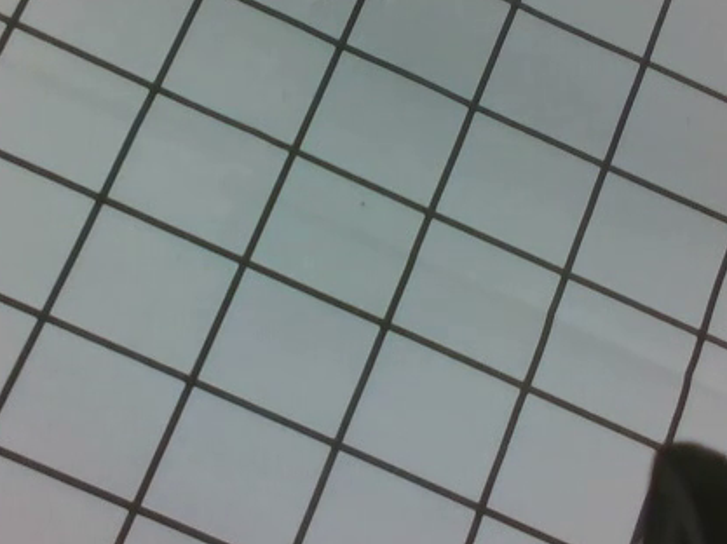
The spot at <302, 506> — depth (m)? around 0.323 metres
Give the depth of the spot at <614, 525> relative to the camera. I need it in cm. around 34.3 centimetres
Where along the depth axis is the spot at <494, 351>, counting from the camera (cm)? around 34.2 centimetres
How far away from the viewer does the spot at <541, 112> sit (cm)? around 35.6 centimetres
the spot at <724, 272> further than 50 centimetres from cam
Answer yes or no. no
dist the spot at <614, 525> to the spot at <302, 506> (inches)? around 3.9 inches
